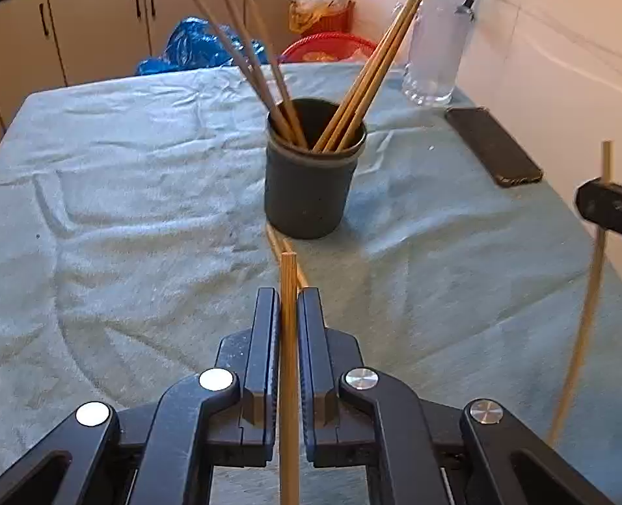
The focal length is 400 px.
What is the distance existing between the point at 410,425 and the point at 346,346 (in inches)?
1.25

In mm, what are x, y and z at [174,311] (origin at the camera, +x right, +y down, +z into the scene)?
(-106, 48, 299)

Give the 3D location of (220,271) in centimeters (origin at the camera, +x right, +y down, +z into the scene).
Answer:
(-7.6, 1.7, 33.0)

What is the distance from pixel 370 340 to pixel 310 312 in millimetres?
207

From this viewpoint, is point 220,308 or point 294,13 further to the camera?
point 294,13

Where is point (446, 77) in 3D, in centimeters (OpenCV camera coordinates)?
(20.5, -25.3, 52.7)

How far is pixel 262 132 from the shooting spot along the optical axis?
0.46 meters

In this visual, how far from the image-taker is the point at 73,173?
0.39m

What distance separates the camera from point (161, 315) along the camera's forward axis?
0.970 feet

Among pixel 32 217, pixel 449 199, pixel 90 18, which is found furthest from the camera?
pixel 90 18

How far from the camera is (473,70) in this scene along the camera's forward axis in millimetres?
715

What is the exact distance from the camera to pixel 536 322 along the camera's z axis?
12.61 inches

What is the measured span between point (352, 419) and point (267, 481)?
19.4cm

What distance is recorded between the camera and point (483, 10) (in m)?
0.62

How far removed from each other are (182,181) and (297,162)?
0.521ft

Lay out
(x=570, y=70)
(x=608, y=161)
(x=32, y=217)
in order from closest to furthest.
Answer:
(x=608, y=161) → (x=32, y=217) → (x=570, y=70)

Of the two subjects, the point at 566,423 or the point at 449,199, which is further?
the point at 449,199

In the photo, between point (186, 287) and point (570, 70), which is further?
point (570, 70)

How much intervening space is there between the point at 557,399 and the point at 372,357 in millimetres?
166

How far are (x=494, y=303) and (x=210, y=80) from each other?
1.572 feet

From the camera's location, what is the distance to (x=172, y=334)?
0.29m

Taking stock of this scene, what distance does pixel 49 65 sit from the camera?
116.6 centimetres

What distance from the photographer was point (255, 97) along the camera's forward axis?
1.683 ft
